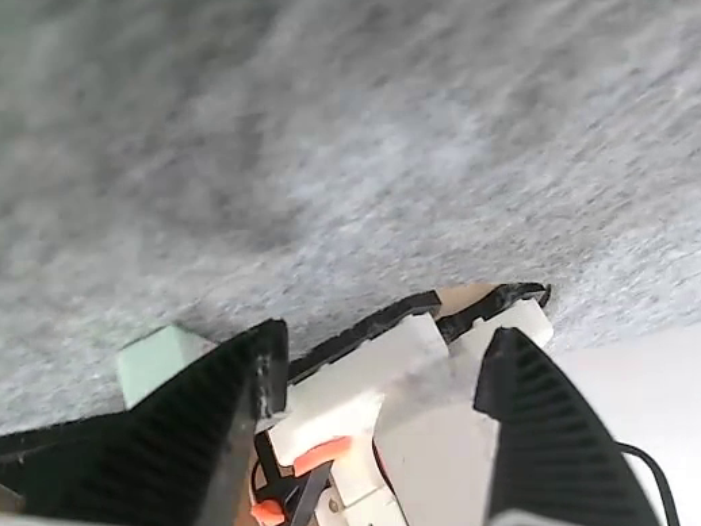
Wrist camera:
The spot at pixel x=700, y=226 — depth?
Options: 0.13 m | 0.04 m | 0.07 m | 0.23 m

0.23 m

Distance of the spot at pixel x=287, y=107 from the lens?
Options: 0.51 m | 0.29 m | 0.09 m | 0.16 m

0.09 m

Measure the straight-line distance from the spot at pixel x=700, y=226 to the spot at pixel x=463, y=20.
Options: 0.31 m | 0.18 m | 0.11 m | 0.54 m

0.18 m

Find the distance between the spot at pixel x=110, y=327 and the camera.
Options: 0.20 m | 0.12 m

0.12 m

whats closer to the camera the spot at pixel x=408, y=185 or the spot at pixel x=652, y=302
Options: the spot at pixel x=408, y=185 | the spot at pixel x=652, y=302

the spot at pixel x=408, y=185

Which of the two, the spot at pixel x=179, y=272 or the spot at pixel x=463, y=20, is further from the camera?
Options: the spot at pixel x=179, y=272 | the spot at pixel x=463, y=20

the spot at pixel x=179, y=272

